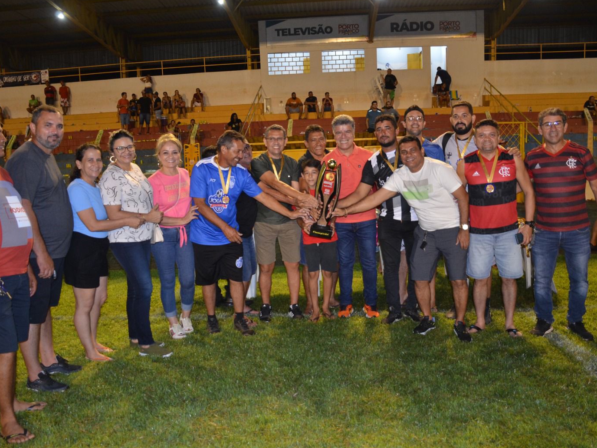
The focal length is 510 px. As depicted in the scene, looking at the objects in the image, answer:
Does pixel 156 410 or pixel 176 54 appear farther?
pixel 176 54

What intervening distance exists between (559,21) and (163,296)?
2721 centimetres

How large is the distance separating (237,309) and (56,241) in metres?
1.99

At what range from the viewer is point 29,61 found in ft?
91.9

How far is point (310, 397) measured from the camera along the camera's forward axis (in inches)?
148

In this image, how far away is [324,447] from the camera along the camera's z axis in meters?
3.09

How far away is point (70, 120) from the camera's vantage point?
23.9 meters

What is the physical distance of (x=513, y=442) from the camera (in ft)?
10.1

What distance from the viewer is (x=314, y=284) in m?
5.64

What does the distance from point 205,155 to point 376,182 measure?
2052mm

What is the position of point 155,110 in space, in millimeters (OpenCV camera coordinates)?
(-6201, -4918, 22254)

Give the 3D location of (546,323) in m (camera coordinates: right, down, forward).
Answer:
(2.39, 0.96, 4.94)

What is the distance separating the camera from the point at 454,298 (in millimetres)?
5067

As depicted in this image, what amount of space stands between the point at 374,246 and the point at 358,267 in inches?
102

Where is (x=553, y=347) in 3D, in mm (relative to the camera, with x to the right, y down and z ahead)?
(2294, 1107, 4612)

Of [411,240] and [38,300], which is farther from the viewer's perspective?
[411,240]

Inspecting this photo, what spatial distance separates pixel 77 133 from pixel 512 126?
55.4 ft

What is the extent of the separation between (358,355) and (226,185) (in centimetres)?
209

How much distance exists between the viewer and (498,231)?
4.86 metres

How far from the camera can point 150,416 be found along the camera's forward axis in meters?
3.53

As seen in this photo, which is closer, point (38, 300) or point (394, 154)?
point (38, 300)

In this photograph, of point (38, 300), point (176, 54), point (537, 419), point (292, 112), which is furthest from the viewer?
point (176, 54)

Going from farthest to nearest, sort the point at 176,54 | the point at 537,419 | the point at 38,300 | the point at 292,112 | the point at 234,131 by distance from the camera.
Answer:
the point at 176,54 → the point at 292,112 → the point at 234,131 → the point at 38,300 → the point at 537,419
